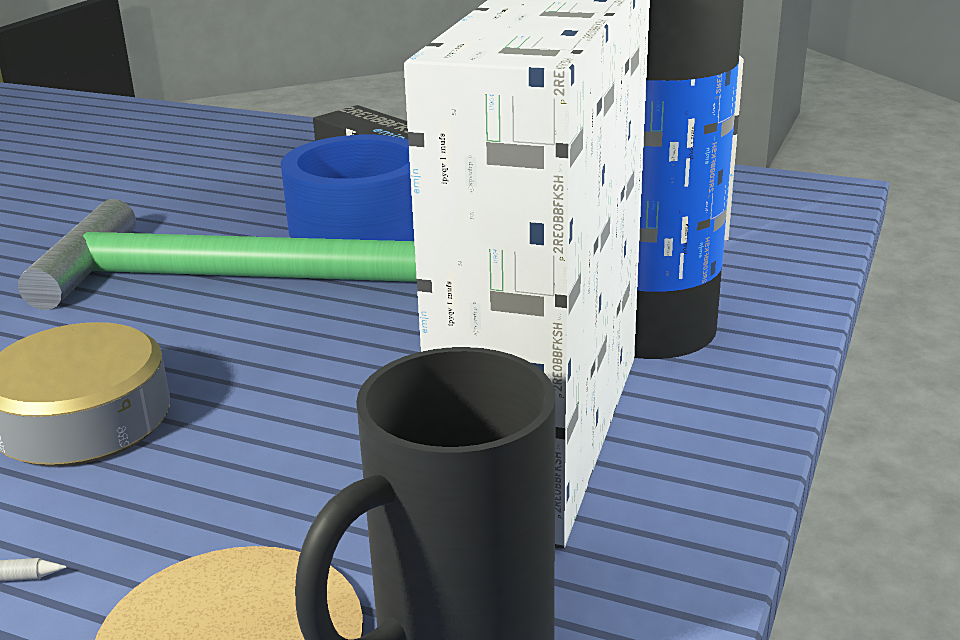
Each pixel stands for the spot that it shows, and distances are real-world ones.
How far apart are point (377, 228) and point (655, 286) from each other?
8.49 inches

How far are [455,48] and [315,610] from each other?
196 millimetres

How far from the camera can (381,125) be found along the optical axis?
0.838m

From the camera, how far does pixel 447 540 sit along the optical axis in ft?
1.159

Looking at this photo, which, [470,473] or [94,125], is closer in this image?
[470,473]

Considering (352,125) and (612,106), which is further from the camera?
(352,125)

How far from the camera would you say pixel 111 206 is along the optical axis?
0.737m

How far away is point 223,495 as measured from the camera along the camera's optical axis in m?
0.497

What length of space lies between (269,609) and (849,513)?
1.321m

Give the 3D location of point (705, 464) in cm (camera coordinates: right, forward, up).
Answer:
(10.2, 50.8, -6.6)

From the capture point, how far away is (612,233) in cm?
48.1

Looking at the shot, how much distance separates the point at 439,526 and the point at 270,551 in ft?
0.429

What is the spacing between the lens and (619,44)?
0.446 m

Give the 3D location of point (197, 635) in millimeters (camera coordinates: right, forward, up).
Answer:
(-105, 415, -117)

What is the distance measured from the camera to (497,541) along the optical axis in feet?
1.169

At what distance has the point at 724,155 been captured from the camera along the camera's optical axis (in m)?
0.556
